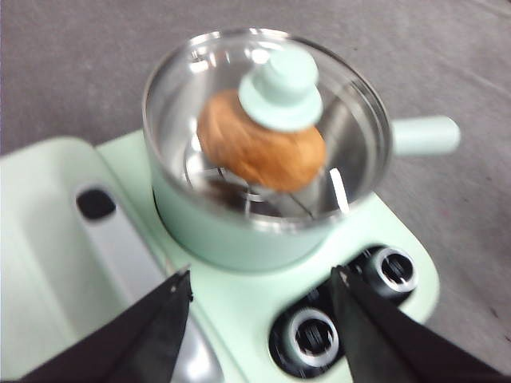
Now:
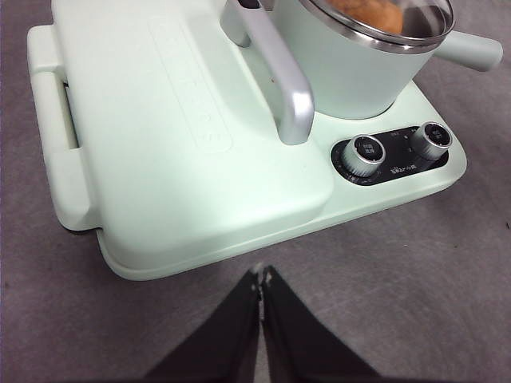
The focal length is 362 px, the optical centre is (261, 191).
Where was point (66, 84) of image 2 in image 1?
out of view
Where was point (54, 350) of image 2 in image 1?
out of view
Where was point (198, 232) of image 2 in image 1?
out of view
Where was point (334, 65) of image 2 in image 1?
[240, 247]
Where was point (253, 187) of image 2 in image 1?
out of view
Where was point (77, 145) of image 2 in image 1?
out of view
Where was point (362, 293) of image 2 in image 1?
out of view
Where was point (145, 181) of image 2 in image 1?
out of view
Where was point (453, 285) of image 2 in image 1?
out of view
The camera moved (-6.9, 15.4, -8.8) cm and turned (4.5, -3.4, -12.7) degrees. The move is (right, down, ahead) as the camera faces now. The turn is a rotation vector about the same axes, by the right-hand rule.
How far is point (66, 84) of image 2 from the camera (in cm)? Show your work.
Match in image 1: out of view, so can't triangulate
Depth by eye: about 28.1 cm
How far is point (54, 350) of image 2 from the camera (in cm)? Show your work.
Match in image 1: out of view, so can't triangulate
Depth by eye: about 24.7 cm
